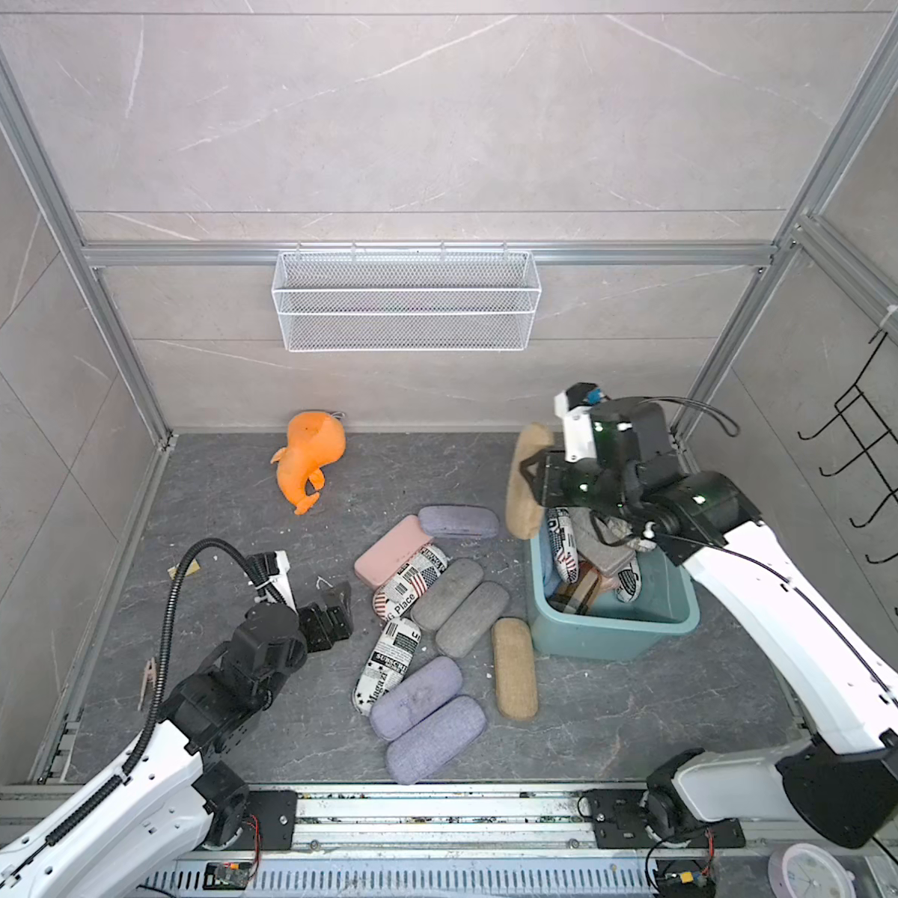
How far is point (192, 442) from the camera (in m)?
1.22
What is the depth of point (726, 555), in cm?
45.9
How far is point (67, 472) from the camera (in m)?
0.93
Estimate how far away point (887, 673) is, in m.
0.42
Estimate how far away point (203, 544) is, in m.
0.58
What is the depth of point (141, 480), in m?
1.21
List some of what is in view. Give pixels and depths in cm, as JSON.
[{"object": "plaid brown glasses case", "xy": [557, 598], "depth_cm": 92.3}, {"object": "newspaper print case", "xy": [628, 583], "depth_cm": 92.7}, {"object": "newspaper print case", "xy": [628, 584], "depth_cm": 92.6}, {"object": "pink white clock", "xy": [801, 869], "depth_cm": 69.9}, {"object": "grey fabric glasses case", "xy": [459, 577], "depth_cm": 96.2}, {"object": "orange plush whale toy", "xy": [316, 438], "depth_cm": 111.0}]
